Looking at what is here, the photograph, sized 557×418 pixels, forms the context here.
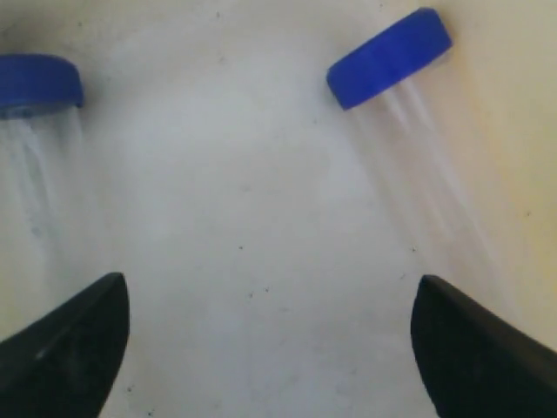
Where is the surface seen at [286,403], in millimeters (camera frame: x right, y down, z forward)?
(3, 78, 158)

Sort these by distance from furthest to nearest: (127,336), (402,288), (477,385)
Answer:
(402,288) > (127,336) > (477,385)

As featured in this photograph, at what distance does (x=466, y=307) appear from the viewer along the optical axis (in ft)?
0.32

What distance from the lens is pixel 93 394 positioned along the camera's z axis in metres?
0.10

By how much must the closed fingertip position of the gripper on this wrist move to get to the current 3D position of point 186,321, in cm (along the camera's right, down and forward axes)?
(-3.3, 1.6, 3.7)

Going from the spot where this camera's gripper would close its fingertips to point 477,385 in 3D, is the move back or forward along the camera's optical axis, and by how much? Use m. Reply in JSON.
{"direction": "back", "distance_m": 0.032}

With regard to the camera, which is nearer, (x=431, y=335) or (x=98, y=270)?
(x=431, y=335)

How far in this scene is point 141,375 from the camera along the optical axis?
0.518ft

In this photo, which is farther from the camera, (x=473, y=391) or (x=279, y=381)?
(x=279, y=381)

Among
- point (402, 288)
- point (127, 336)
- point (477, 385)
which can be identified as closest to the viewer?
point (477, 385)

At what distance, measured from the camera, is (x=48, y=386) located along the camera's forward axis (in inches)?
3.07

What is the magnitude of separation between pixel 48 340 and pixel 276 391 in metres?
0.10

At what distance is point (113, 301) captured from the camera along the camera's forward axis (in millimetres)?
105

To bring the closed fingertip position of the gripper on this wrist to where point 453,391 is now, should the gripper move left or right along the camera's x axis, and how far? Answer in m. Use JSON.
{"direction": "right", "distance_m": 0.040}

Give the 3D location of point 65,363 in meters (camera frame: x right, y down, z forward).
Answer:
(-0.041, 0.034, 0.084)

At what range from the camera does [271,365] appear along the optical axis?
15.8cm

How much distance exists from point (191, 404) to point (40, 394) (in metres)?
0.09

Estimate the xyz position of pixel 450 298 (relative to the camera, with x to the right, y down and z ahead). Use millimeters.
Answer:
(41, 26, 103)

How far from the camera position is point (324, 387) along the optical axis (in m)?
0.16

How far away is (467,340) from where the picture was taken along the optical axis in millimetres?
92

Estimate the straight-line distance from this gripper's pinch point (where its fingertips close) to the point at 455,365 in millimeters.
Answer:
47

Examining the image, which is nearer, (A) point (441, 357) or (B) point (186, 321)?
(A) point (441, 357)

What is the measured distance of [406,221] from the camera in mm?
154

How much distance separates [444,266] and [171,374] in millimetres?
106
